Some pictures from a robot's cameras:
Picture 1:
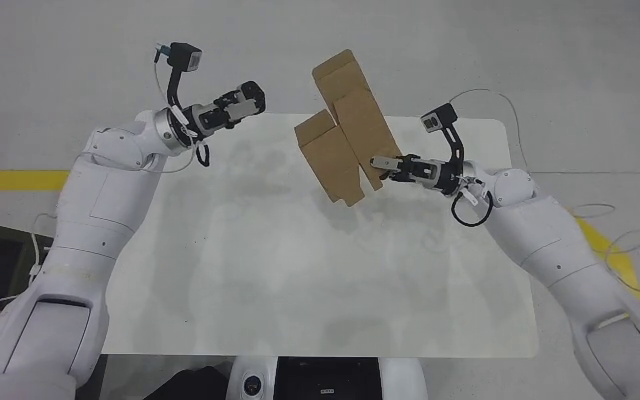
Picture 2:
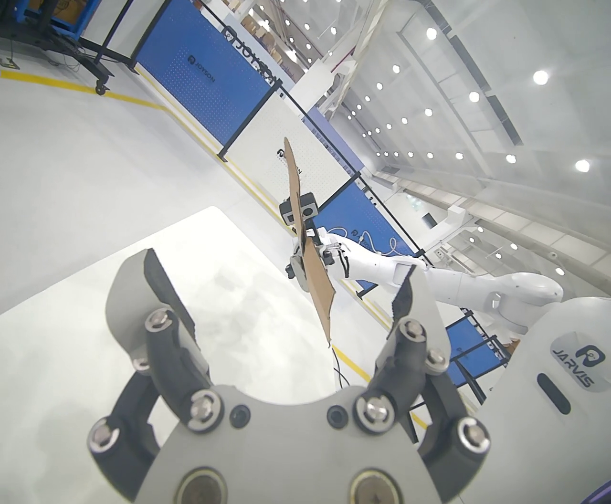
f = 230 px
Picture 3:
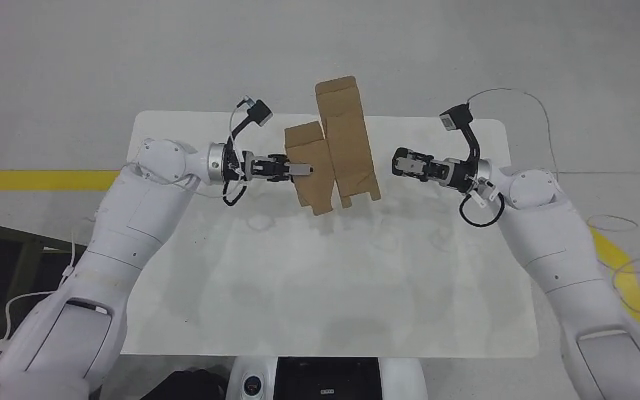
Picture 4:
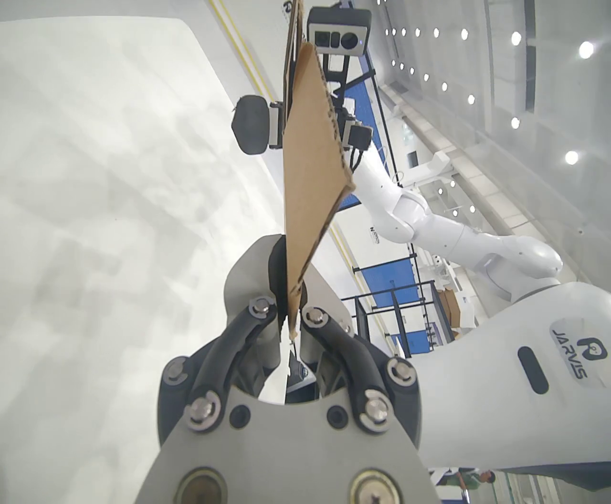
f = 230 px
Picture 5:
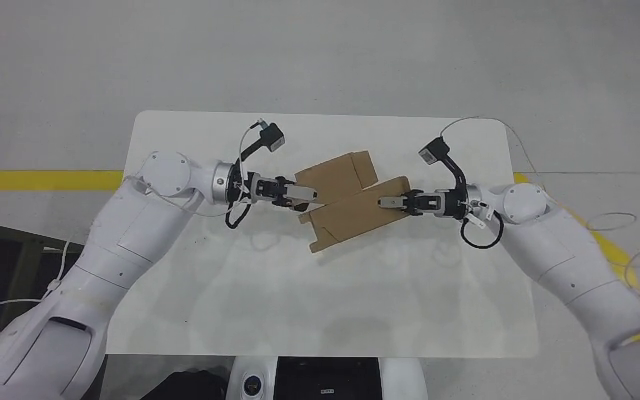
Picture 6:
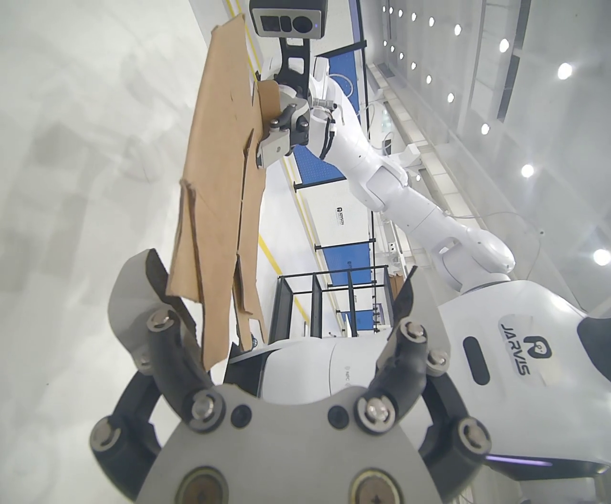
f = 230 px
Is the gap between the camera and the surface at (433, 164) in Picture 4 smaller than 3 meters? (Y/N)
N

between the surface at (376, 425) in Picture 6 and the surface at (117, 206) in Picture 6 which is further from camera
the surface at (117, 206) in Picture 6

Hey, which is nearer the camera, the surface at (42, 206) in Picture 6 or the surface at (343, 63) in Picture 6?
the surface at (42, 206) in Picture 6

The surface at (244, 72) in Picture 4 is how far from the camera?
2.28 meters

